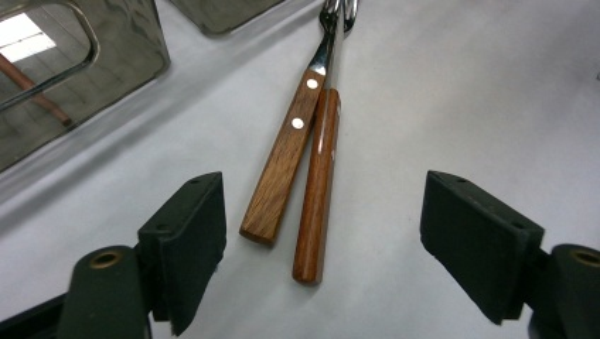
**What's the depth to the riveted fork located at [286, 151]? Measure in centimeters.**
15 centimetres

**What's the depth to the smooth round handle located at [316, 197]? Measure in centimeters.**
14 centimetres

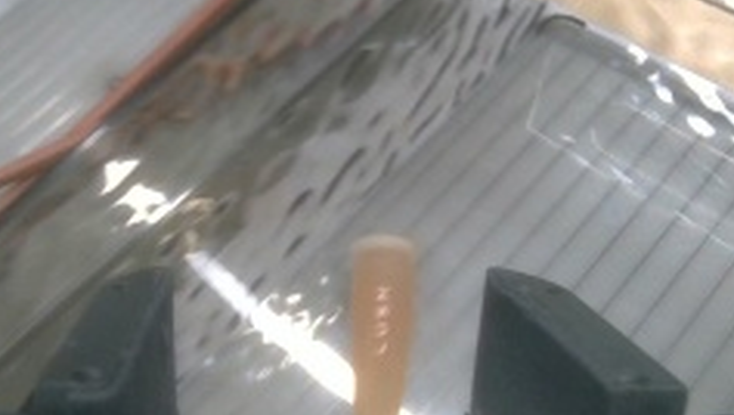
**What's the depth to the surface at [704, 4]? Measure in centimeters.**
24 centimetres

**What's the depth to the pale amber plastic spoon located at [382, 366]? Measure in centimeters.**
19 centimetres

